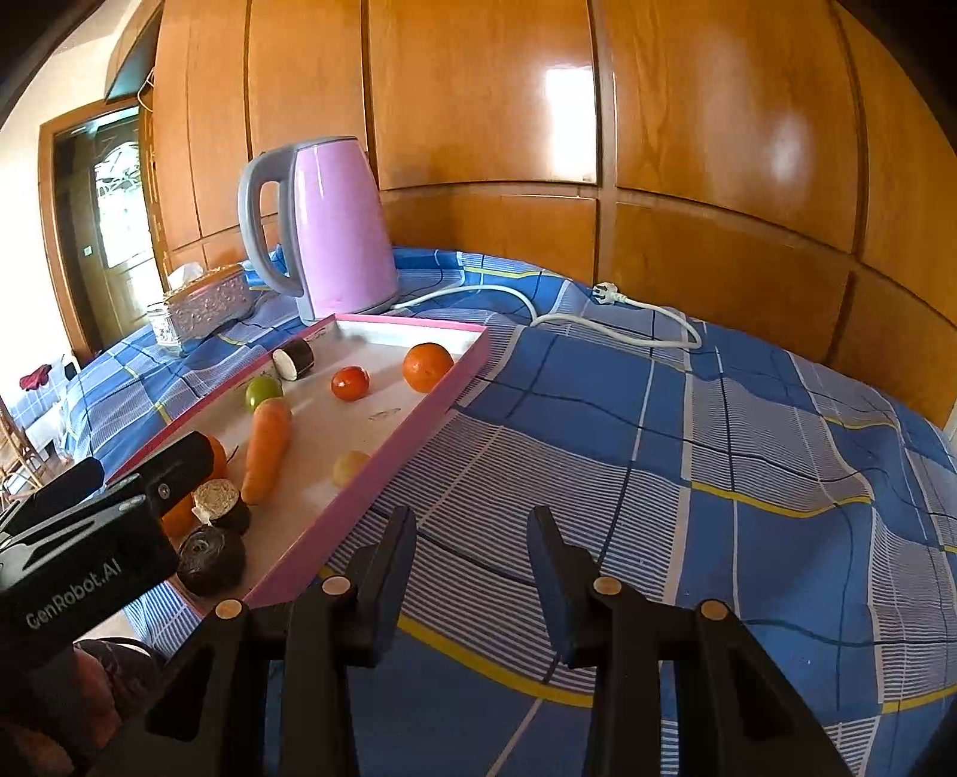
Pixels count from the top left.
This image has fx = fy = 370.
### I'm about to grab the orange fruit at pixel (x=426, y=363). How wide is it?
3.8 centimeters

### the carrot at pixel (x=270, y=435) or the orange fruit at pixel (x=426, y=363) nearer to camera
the carrot

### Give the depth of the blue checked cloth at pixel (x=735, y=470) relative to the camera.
21.4 centimeters

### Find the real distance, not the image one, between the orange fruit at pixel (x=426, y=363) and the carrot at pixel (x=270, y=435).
12.5 centimeters

